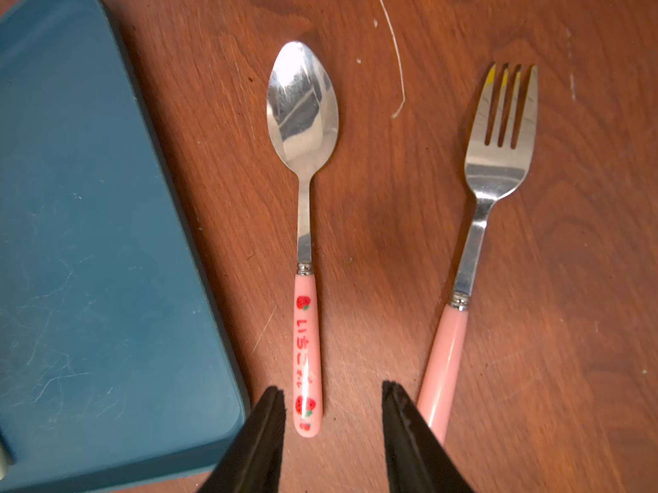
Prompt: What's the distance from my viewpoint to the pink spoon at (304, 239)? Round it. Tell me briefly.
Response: The z-distance from the camera to the pink spoon at (304, 239) is 14 cm.

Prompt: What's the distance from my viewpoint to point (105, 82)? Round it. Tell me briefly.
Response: The z-distance from the camera to point (105, 82) is 16 cm.

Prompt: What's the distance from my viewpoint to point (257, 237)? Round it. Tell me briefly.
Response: The z-distance from the camera to point (257, 237) is 15 cm.

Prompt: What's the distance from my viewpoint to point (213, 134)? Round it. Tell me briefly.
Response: The z-distance from the camera to point (213, 134) is 15 cm.

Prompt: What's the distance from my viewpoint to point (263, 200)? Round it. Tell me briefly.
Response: The z-distance from the camera to point (263, 200) is 15 cm.

